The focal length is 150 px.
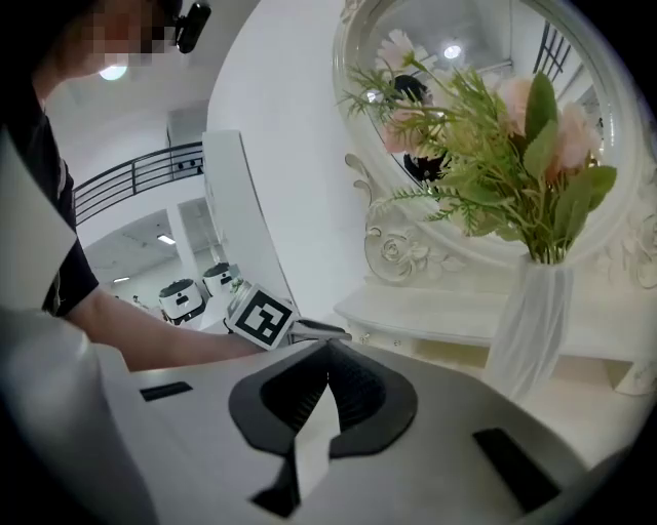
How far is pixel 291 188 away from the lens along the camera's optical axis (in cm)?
56.6

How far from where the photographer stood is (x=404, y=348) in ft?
0.842

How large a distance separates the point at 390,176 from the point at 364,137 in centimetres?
9.5

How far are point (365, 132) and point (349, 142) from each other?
0.044 m

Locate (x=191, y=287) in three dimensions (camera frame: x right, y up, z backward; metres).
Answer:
(-1.728, -0.300, -1.549)

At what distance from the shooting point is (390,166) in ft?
0.787

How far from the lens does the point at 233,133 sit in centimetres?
73.6

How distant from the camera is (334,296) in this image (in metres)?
0.619

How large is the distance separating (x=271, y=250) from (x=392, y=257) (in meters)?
0.790

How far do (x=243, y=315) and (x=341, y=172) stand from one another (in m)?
0.386

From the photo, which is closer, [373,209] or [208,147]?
[373,209]

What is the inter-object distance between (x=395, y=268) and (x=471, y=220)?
23.9 cm

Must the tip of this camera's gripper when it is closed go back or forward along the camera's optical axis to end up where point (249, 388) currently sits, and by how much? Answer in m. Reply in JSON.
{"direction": "back", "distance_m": 0.055}

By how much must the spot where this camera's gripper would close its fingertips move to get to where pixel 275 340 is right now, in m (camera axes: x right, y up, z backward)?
(-0.058, -0.040, -0.063)

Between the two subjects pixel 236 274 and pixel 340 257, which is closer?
pixel 340 257

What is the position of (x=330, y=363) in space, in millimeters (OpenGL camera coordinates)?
(0, -70, -98)

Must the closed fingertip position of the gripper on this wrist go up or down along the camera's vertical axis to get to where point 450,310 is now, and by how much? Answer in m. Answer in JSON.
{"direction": "down", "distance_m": 0.024}

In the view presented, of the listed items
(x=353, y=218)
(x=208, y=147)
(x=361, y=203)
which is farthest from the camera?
(x=208, y=147)

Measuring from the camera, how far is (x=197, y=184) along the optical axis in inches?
78.25

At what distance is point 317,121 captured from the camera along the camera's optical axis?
1.131ft

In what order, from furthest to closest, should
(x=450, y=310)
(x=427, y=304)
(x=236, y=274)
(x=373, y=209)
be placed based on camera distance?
(x=236, y=274) > (x=373, y=209) > (x=427, y=304) > (x=450, y=310)

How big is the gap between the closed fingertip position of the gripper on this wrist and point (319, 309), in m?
0.678

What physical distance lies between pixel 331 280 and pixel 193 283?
2.036 meters

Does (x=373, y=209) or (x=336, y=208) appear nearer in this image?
(x=373, y=209)

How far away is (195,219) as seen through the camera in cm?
275.6

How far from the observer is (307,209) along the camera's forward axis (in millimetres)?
541

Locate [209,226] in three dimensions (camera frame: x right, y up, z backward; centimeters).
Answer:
(-309.3, 97.1, -336.5)
